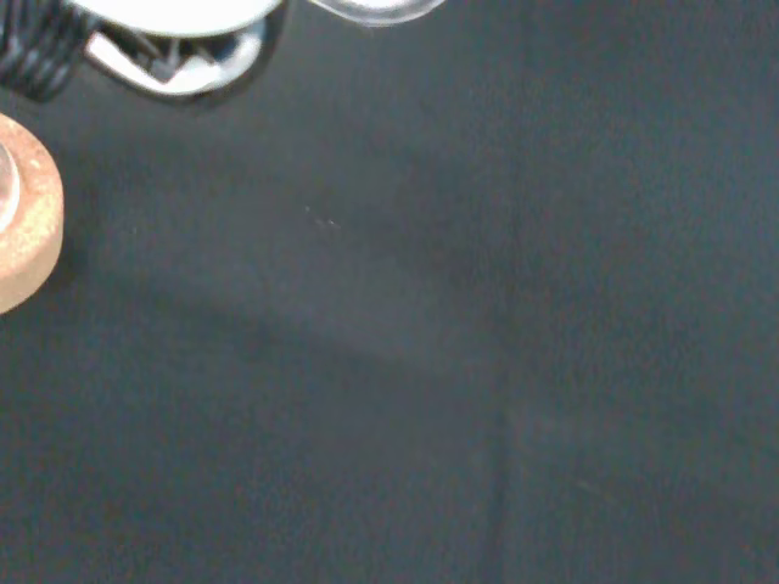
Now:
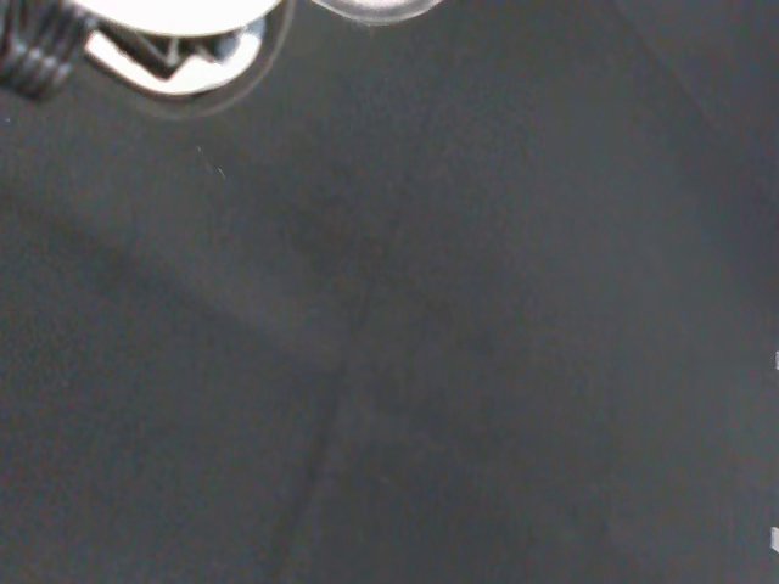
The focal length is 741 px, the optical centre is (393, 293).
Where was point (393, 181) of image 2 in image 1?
[504, 186]
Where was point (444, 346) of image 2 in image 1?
[607, 334]
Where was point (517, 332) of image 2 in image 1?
[687, 302]
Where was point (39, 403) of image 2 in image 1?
[220, 475]
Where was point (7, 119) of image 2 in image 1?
[135, 229]
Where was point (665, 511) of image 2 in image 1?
out of view
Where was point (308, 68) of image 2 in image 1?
[390, 106]
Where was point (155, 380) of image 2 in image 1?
[320, 431]
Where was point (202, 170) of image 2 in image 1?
[315, 227]
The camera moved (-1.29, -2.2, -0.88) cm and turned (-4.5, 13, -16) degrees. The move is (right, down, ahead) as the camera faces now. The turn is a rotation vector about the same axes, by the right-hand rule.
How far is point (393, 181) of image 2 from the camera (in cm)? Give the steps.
In image 1: (504, 186)
Lens distortion: small
Corrected for the turn = (504, 186) rotated by (4.5, -13, 16) degrees = (371, 140)
Parallax in y = 140 − 181 = -41 px
Pixels from centre = 140 − 293 = -153 px
Depth = (focal length × move down − pixels from centre × move ahead) / parallax = (741 × (-2.2) − (-153) × (-0.88)) / (-41) = (-1630.2 − 134.64) / (-41) = -1764.84 / (-41) = 43.0 cm
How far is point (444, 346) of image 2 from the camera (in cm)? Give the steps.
In image 1: (607, 334)
Lens distortion: small
Corrected for the turn = (607, 334) rotated by (4.5, -13, 16) degrees = (424, 308)
Parallax in y = 308 − 346 = -38 px
Pixels from centre = 308 − 293 = 15 px
Depth = (focal length × move down − pixels from centre × move ahead) / parallax = (741 × (-2.2) − 15 × (-0.88)) / (-38) = (-1630.2 − (-13.2)) / (-38) = -1617 / (-38) = 42.6 cm
